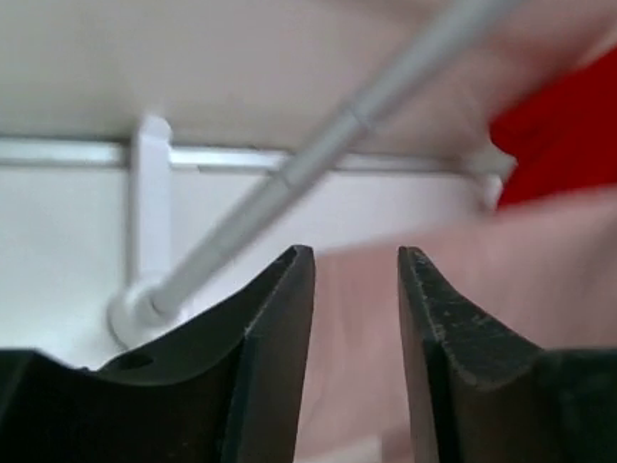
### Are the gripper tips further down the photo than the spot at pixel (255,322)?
nope

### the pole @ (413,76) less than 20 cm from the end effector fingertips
yep

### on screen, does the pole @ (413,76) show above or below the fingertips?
above

